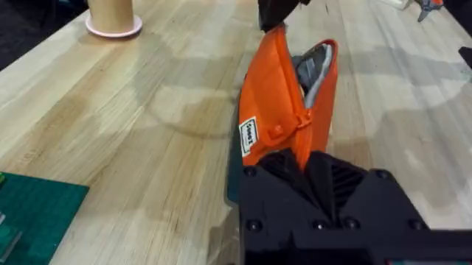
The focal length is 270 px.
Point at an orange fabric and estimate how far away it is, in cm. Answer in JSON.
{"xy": [292, 127], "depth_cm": 19.4}
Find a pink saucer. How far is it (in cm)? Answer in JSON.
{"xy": [138, 22], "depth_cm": 41.7}
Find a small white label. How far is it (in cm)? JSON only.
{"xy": [248, 127], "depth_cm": 22.5}
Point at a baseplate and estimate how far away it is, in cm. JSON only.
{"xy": [40, 202], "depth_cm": 22.0}
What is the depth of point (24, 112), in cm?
28.2
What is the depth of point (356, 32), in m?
0.540
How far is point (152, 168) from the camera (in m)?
0.261
